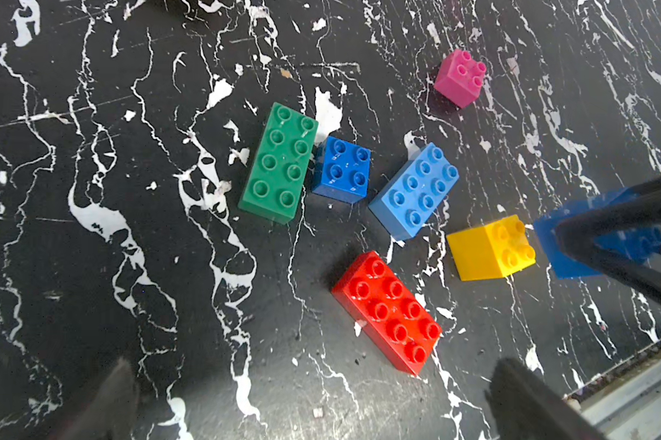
Input: Determine if the green brick located at (270, 198) is positioned left of the end effector. Answer yes or no.
Output: Yes
Input: Determine if the pink brick located at (460, 79) is positioned left of the end effector. Answer yes or no.
Output: No
Input: Determine if the yellow brick located at (493, 251) is positioned left of the end effector. Answer yes or no.
Output: No
Input: Does pointing the jaws straight at the pink brick located at (460, 79) require an upward or a downward shift in the gripper camera image?
Output: Up
